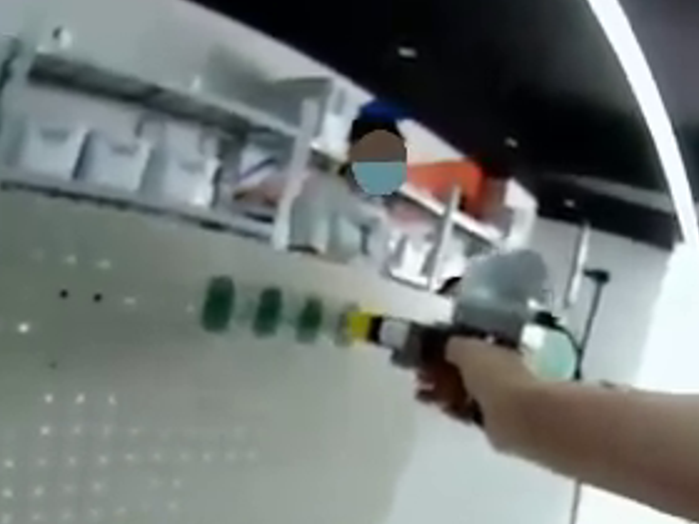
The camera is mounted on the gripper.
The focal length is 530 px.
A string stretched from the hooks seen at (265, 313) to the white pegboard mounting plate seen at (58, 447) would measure 21 cm.
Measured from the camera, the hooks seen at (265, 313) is 46 cm away.
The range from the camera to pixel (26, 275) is 30 cm.
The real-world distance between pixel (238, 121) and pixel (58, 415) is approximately 274 cm.
